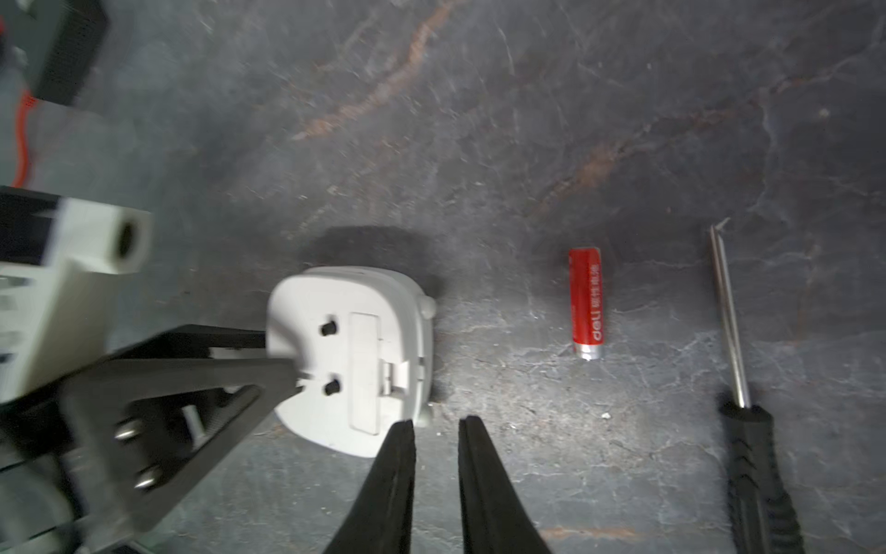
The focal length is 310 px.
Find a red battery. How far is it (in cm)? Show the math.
Pixel: (586, 302)
Edges: (584, 248), (589, 360)
Size in pixels = √((589 − 584)² + (360 − 248)²) = 112 px
Actual size ≈ 4.8 cm
Depth = focal length × actual size / size in pixels = 310 × 4.8 / 112 = 13.3 cm
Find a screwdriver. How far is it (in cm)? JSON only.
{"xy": [747, 455], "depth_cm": 12.4}
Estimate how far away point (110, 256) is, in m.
0.15
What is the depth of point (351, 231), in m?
0.20
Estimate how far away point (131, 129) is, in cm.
27.7
